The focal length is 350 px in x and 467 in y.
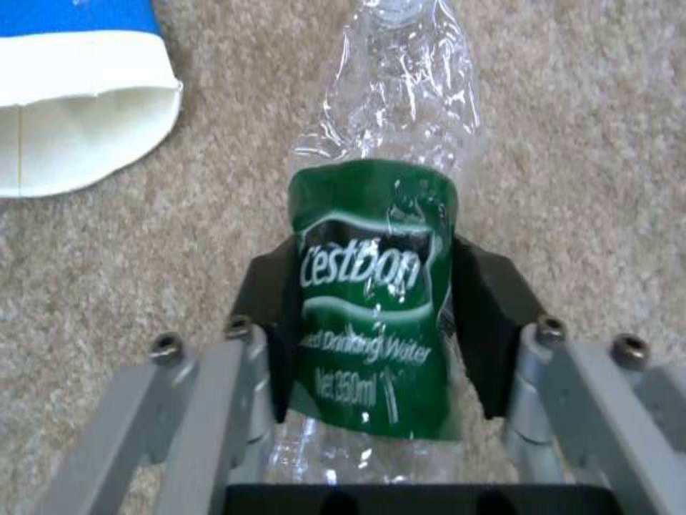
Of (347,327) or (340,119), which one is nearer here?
(347,327)

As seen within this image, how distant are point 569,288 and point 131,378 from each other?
149mm

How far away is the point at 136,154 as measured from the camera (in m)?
0.154

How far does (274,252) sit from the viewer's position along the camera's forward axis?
0.358 feet

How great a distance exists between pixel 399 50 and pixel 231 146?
0.251 feet

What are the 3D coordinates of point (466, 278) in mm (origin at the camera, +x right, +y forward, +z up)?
(38, 108, -5)

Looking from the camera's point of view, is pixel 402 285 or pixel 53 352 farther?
pixel 53 352

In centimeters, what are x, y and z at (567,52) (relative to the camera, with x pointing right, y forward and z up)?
(9.7, 15.1, 6.7)

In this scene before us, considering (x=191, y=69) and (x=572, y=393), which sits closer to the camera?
(x=572, y=393)

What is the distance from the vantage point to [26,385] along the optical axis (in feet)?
0.471

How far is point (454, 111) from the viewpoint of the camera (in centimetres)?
13.2

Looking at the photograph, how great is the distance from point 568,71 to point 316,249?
12.8 centimetres

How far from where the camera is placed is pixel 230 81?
157 millimetres

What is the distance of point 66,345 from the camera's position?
0.144 meters

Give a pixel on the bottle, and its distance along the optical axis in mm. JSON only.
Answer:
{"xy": [374, 300], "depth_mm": 98}

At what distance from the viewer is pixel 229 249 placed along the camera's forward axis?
0.478 ft

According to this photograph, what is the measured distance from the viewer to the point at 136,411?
6.6cm

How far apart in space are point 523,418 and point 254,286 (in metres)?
0.073
